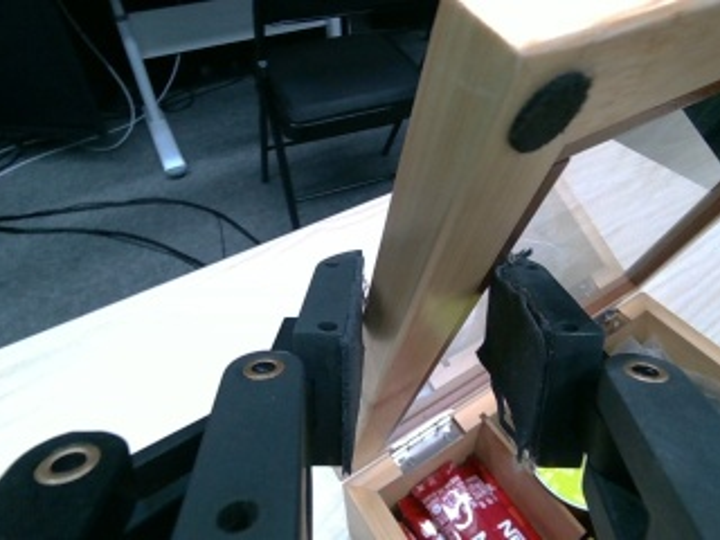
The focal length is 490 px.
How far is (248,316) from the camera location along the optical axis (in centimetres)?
40.5

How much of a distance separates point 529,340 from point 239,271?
38.7cm

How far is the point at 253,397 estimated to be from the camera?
64mm

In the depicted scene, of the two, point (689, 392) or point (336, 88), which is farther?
point (336, 88)

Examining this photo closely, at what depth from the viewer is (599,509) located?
68mm

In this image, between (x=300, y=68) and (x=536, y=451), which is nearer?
(x=536, y=451)

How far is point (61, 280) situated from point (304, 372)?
1474 mm

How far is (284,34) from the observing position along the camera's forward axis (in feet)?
6.105

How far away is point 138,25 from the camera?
64.99 inches

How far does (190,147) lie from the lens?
5.861ft

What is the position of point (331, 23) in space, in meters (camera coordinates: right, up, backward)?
(-0.099, 0.885, -1.756)

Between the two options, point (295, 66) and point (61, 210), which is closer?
point (295, 66)

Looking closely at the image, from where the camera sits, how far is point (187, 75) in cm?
212.6

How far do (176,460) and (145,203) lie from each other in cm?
163.9

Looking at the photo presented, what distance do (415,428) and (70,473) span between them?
0.212m

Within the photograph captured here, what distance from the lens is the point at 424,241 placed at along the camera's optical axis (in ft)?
0.257

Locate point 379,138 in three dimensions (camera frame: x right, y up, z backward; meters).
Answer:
(0.073, 0.487, -1.807)
